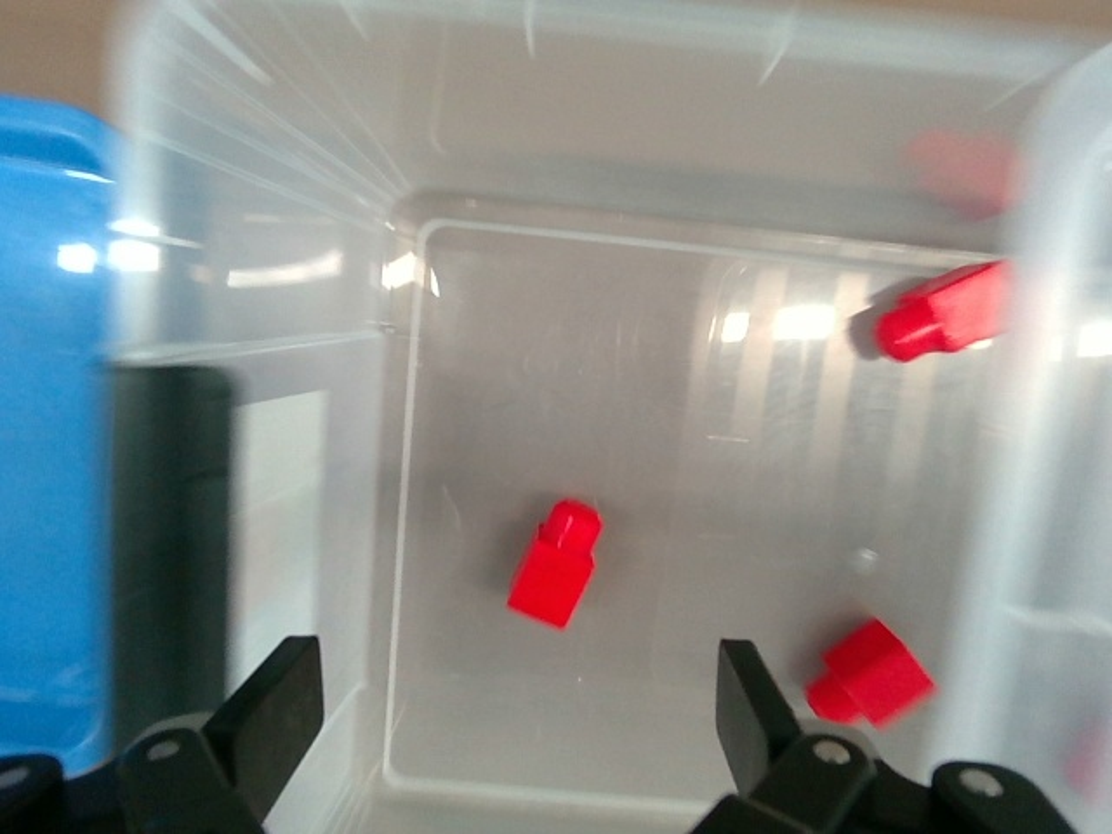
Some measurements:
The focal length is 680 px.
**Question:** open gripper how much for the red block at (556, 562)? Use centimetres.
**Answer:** About 3.3 cm.

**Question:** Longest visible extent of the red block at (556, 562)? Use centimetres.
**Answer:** About 6.1 cm.

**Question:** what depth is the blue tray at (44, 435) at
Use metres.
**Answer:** About 0.351 m.

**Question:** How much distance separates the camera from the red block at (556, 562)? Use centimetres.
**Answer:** About 31.8 cm.

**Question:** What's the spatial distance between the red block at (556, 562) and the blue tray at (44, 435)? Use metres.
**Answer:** About 0.278 m.

